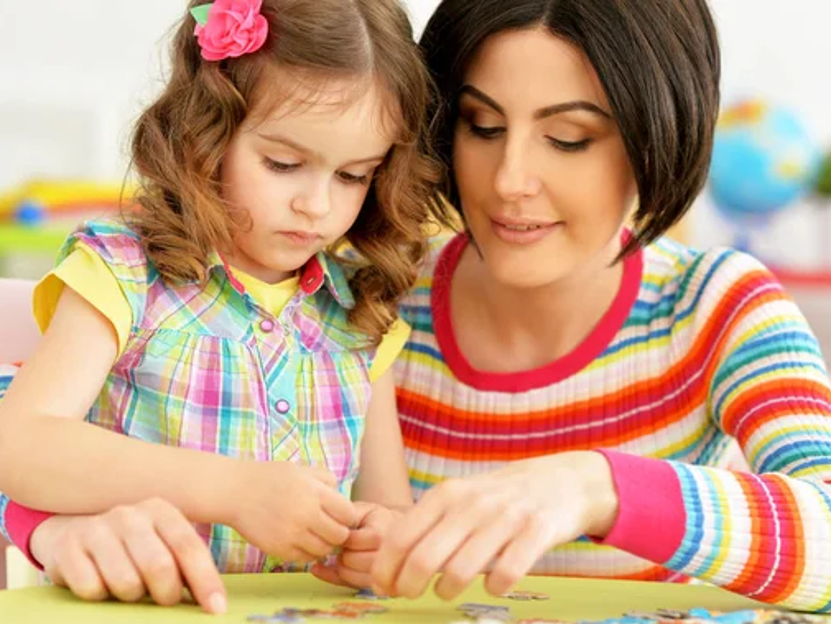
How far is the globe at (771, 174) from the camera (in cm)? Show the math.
Endpoints: (748, 97), (748, 251)
Actual size ~ 22.4 cm
Size in pixels = 251 - 97 = 154 px
Focal length ~ 2180 px
Depth = focal length * actual size / size in pixels = 2180 * 22.4 / 154 = 317.1 cm
